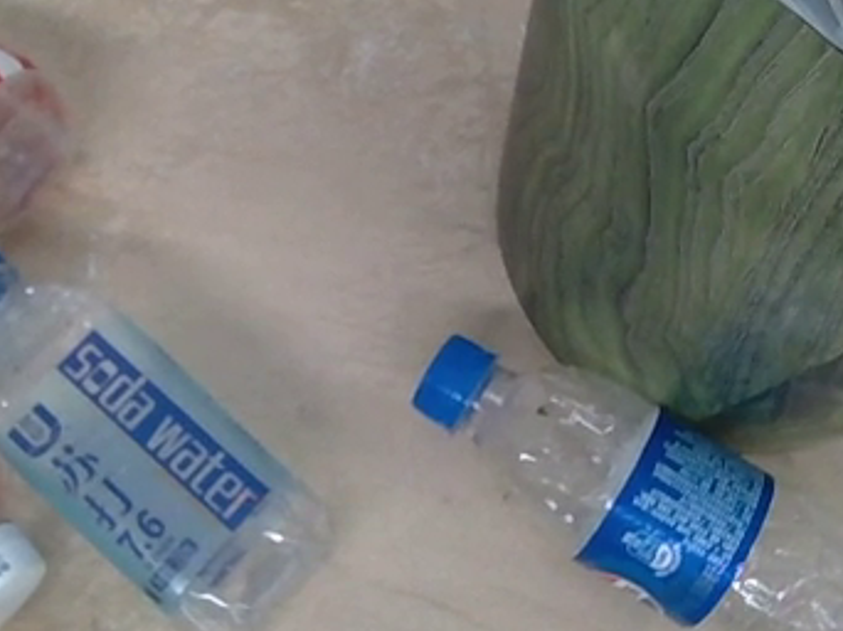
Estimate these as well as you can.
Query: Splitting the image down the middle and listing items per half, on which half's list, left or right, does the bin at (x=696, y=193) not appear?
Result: Left.
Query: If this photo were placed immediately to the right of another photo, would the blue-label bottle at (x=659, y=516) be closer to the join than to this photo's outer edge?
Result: No.
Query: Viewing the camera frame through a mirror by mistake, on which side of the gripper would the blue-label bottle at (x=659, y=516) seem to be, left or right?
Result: Left.
